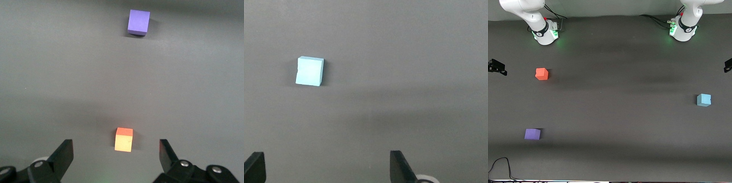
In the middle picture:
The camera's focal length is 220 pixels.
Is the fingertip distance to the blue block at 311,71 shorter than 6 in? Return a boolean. false
